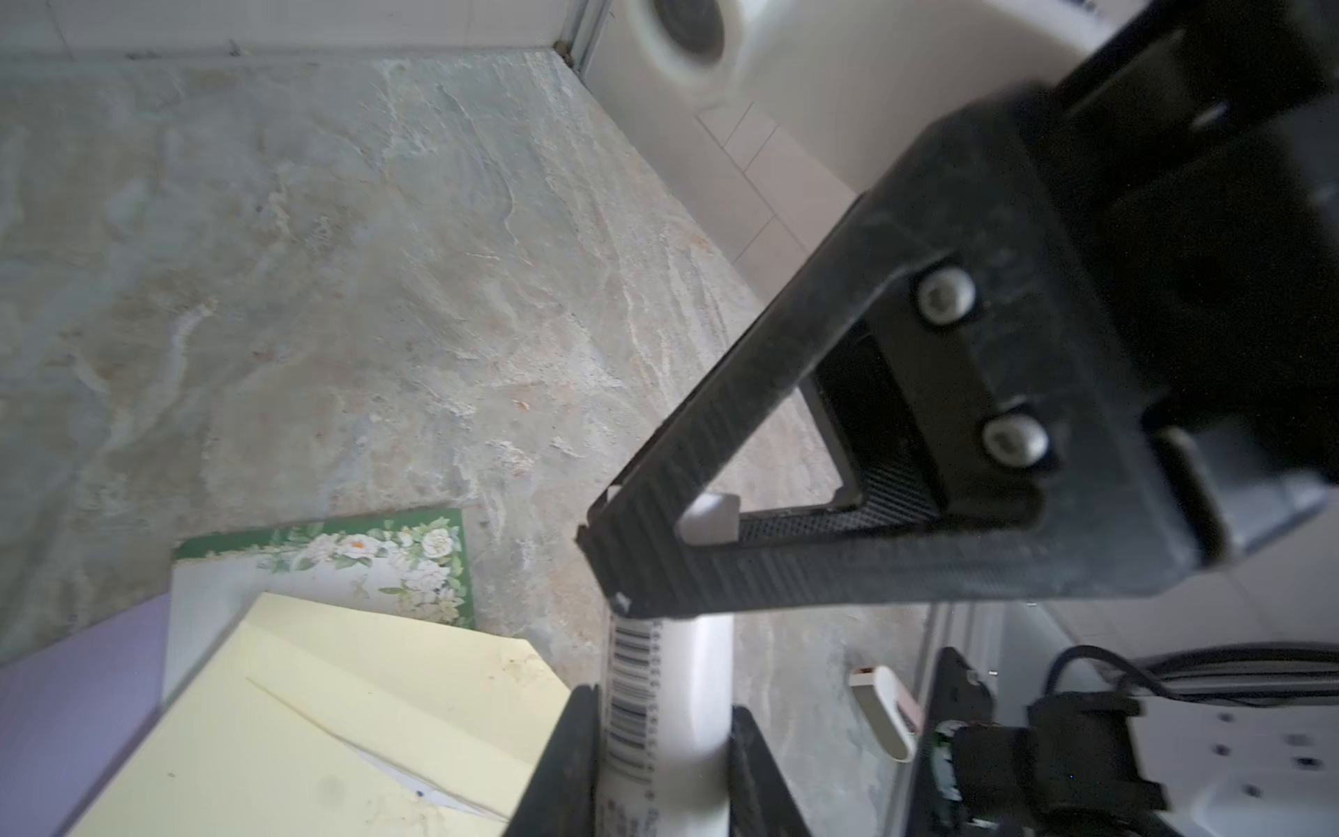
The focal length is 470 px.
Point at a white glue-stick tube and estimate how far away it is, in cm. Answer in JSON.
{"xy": [662, 792], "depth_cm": 7.4}
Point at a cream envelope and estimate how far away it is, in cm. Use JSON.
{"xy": [323, 678], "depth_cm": 21.7}
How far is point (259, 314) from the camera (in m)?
0.276
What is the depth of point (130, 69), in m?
0.297
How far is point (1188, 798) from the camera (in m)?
0.261
